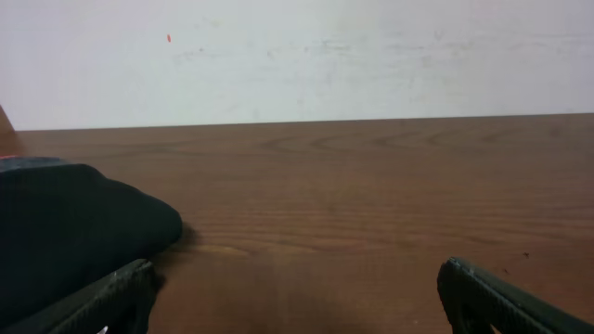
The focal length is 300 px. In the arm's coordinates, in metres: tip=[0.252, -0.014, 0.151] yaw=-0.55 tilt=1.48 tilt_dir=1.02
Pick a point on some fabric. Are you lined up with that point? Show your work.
Fabric: pixel (83, 225)
Where the gripper would land if it went straight down: below the picture
Gap right in the picture ~ -0.161 m
Gap up in the picture ~ 0.106 m
Picture right, in the arm's axes = (cos(yaw), sin(yaw)) = (cos(-0.55), sin(-0.55)) = (0.853, -0.523)
Picture up, in the arm's axes = (-sin(yaw), cos(yaw)) = (0.523, 0.853)
Move = gap right * picture right + gap up * picture up = -0.161 * (0.853, -0.523) + 0.106 * (0.523, 0.853) = (-0.082, 0.175) m
Target = tip + move = (0.252, -0.014) + (-0.082, 0.175) = (0.170, 0.161) m
Distance to move = sqrt((-0.082)**2 + 0.175**2) = 0.193 m
Lined up (within 0.02 m)? 0.193 >= 0.02, so no
